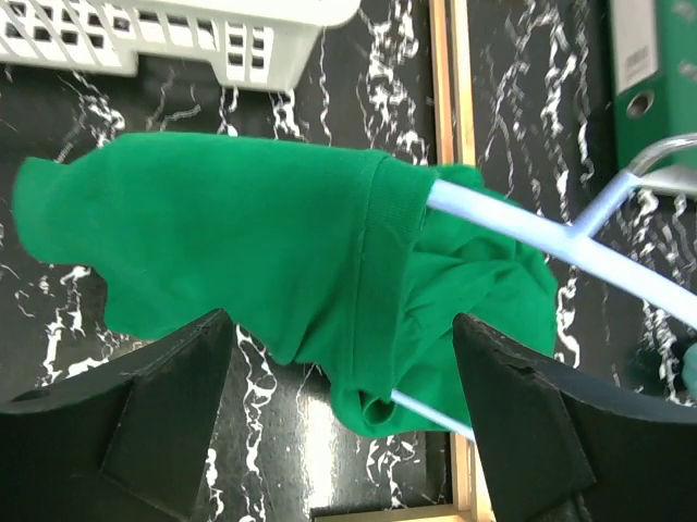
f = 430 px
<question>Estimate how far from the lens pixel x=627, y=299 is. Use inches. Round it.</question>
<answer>19 inches.</answer>
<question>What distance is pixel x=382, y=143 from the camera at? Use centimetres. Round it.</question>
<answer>It's roughly 44 centimetres from the lens.</answer>
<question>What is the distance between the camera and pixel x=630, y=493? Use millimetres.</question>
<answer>That's 63 millimetres.</answer>
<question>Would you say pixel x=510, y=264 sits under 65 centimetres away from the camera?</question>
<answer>yes</answer>
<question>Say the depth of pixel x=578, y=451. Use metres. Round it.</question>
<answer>About 0.07 metres.</answer>
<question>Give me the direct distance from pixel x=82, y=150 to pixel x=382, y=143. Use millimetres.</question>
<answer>Close to 277 millimetres.</answer>
